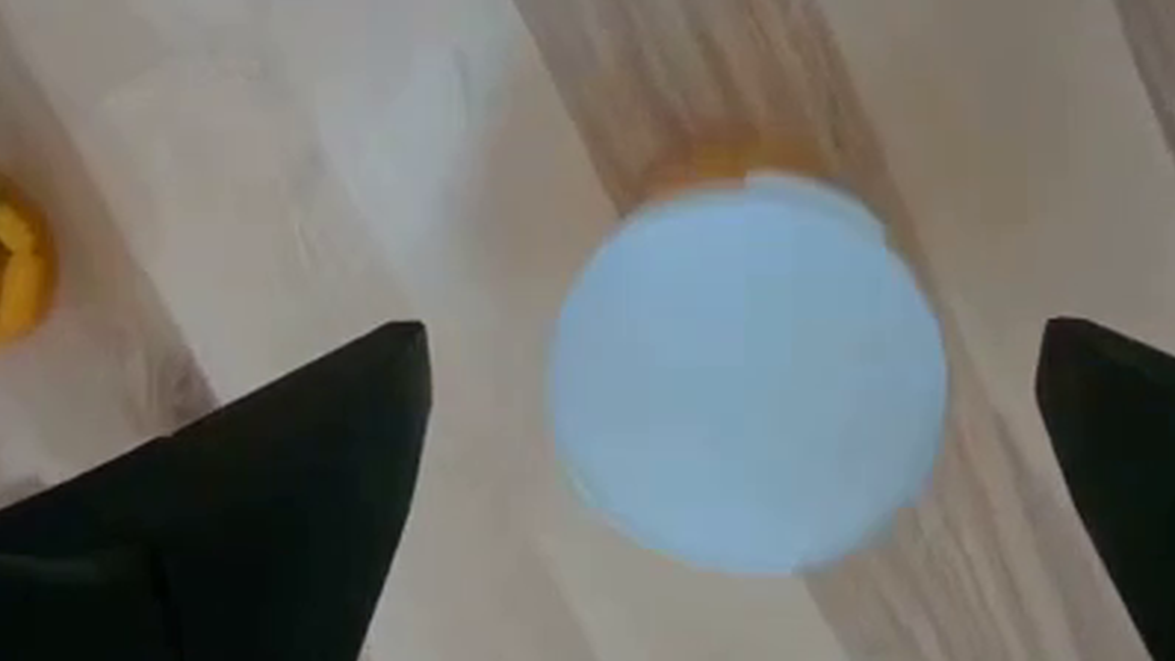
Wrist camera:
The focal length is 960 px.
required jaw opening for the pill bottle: 5 centimetres.
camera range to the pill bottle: 10 centimetres.
